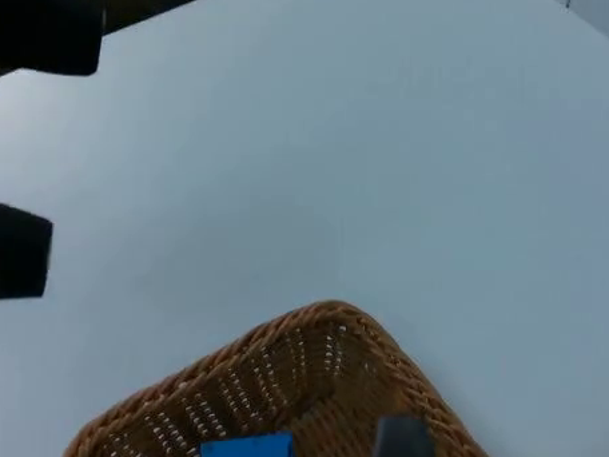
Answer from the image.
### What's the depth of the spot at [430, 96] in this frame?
68.4 cm.

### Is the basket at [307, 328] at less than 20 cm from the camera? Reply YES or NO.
NO.

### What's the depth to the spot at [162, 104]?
69.4 cm.

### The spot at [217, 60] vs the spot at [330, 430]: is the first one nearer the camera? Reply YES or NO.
NO.

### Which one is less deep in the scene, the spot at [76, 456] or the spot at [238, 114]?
The spot at [76, 456].

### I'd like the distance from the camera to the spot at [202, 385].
45.7 cm.

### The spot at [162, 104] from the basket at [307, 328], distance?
29.7 cm.

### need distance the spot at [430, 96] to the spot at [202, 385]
34.3 cm.

